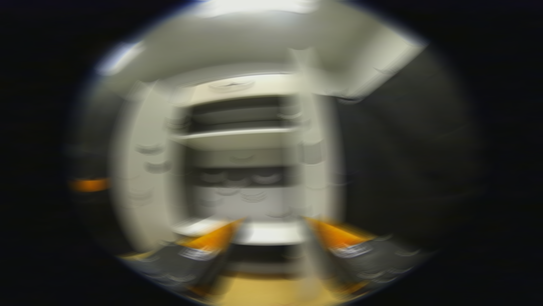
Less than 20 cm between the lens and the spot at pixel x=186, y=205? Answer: no
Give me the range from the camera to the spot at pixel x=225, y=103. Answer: 35.6 cm
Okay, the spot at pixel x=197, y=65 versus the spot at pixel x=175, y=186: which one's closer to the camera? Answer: the spot at pixel x=175, y=186
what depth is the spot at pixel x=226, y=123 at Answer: 53.1 cm
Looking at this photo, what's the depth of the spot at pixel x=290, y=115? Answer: 33.2 cm
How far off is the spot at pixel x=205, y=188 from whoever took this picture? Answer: 51.3 cm
